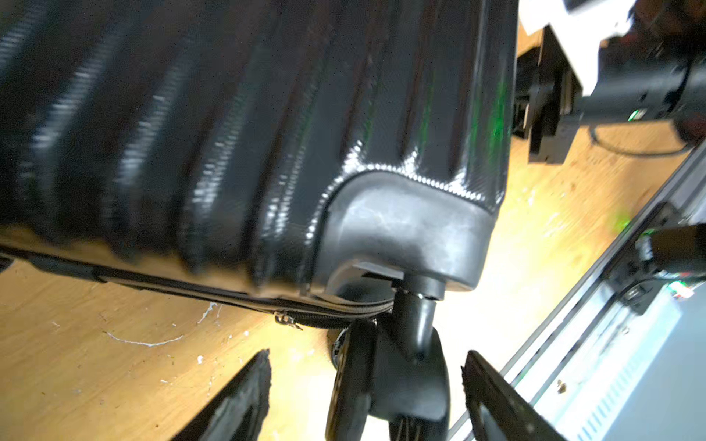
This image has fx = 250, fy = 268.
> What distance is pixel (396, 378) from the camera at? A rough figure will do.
Pixel (396, 378) sits about 9 centimetres away.
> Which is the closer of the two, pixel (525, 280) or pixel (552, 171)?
Closer: pixel (525, 280)
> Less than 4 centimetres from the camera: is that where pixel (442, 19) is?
No
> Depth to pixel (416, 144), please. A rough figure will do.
Approximately 9 centimetres.
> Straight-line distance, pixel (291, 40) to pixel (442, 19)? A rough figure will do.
About 6 centimetres.
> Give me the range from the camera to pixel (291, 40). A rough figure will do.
9 centimetres or so.
